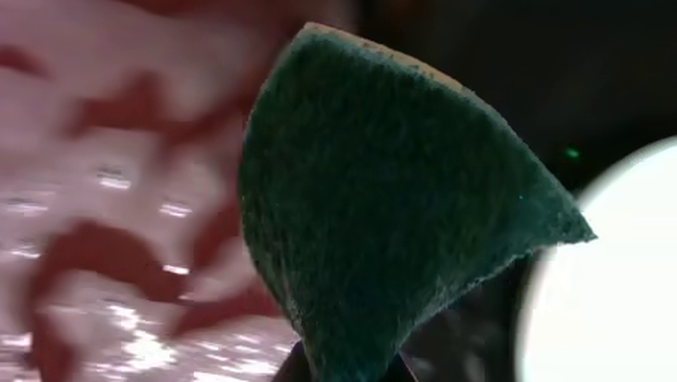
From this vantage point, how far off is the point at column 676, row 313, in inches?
I'd say 9.7 inches.

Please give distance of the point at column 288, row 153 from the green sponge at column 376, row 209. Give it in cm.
I get 1.8 centimetres.

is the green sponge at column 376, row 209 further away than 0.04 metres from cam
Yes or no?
yes

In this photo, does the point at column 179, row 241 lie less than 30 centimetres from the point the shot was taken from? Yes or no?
yes

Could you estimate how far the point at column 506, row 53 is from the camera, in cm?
Looks like 20.8 centimetres.

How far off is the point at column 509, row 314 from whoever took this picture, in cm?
The camera is 22.6 centimetres from the point at column 509, row 314.

